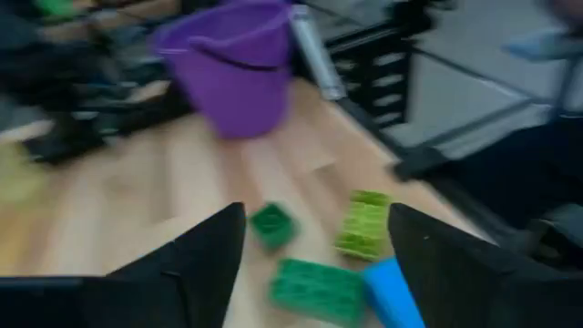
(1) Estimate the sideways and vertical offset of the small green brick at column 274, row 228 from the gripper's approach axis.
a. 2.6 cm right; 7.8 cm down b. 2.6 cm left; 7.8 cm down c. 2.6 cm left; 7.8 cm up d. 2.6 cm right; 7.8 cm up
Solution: b
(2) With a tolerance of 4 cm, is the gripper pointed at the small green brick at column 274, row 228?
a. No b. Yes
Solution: a
